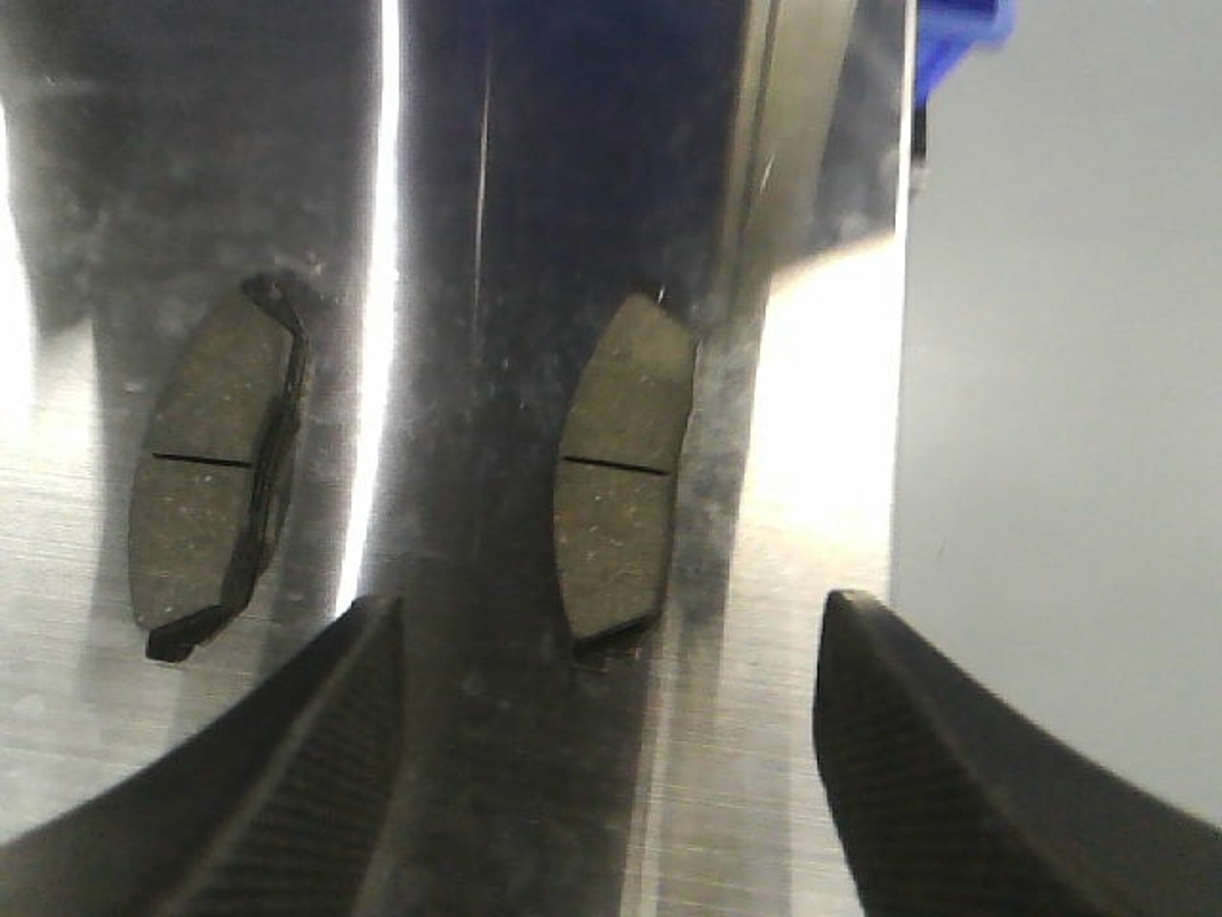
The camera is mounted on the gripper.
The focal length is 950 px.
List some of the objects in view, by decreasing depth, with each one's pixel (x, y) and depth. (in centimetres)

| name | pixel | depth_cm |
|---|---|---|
| dark brown segmented piece | [625, 425] | 27.3 |
| dark brown segmented piece | [209, 499] | 26.9 |

